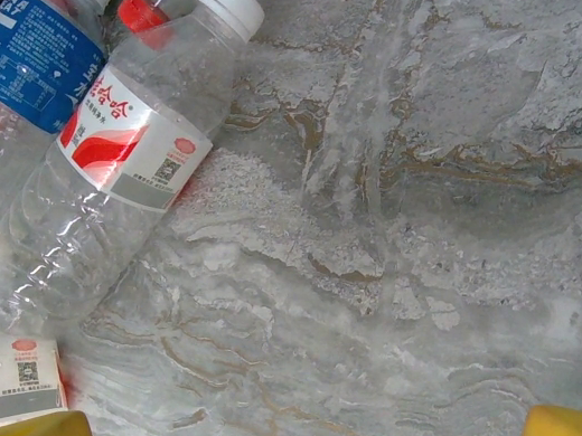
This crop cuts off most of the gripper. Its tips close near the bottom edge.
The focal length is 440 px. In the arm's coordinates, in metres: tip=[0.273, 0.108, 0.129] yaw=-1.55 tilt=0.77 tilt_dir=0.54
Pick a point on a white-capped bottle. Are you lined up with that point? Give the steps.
White-capped bottle: pixel (102, 164)
Spot straight below the gripper: (418, 390)
Offset right in the picture: about -0.133 m
Offset up in the picture: about 0.110 m
Picture right, in the arm's axes = (cos(yaw), sin(yaw)) = (cos(-1.55), sin(-1.55)) = (0.021, -1.000)
Picture up, in the arm's axes = (-sin(yaw), cos(yaw)) = (1.000, 0.021)
Move = offset right * picture right + offset up * picture up = -0.133 * (0.021, -1.000) + 0.110 * (1.000, 0.021) = (0.107, 0.135) m
Target = tip + move = (0.273, 0.108) + (0.107, 0.135) = (0.380, 0.243) m
Length of the move = sqrt(0.107^2 + 0.135^2) = 0.172 m
Lined up (within 0.02 m)? 0.172 >= 0.02, so no
